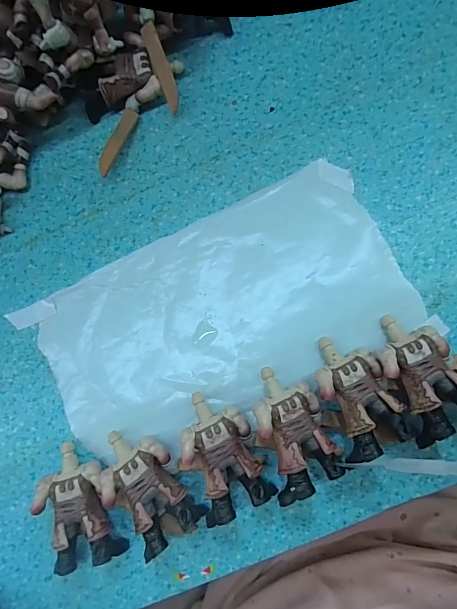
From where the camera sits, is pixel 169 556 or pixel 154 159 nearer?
pixel 169 556

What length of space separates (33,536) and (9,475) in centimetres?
3.6

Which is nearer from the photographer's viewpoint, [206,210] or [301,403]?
[301,403]

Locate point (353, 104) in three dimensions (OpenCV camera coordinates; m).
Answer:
(0.072, -0.114, 0.215)

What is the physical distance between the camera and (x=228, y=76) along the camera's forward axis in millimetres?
225

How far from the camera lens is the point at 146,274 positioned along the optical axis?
0.713 ft

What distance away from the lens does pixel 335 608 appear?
0.832 ft

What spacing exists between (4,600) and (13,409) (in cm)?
10.1

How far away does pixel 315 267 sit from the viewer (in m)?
0.205

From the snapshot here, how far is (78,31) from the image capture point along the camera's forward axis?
0.673 feet

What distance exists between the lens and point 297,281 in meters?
0.205

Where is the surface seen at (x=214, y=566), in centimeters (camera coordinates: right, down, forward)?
(-0.8, 13.7, 19.7)

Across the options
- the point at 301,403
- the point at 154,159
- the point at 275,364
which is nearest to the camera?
the point at 301,403

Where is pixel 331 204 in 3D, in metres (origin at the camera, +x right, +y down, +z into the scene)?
(0.057, -0.055, 0.209)

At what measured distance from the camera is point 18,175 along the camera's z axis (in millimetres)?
226

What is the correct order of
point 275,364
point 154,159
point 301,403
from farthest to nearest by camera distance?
point 154,159 > point 275,364 > point 301,403

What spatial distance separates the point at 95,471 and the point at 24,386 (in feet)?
0.219

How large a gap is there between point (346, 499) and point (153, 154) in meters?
0.220

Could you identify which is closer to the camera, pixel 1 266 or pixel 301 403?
pixel 301 403

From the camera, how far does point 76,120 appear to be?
0.762 feet

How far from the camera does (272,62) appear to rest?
22.2 cm

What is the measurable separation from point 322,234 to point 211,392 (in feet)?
0.348

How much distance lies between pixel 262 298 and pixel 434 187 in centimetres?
11.1
